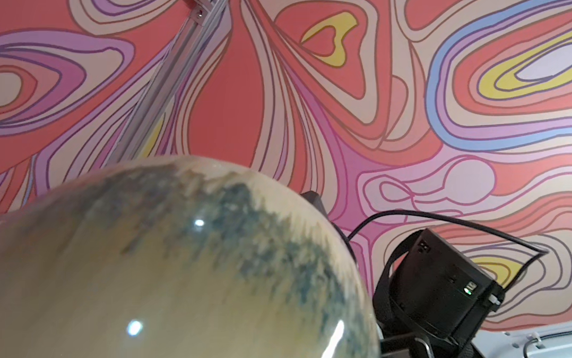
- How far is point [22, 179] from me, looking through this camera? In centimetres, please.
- Approximately 63.6 cm.
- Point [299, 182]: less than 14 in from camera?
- no
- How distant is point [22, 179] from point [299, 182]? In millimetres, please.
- Somewhere around 457 mm.
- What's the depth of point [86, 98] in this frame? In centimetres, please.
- Roughly 65.6 cm.
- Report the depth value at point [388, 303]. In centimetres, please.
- The depth is 23.1 cm.
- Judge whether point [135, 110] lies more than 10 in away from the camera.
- yes
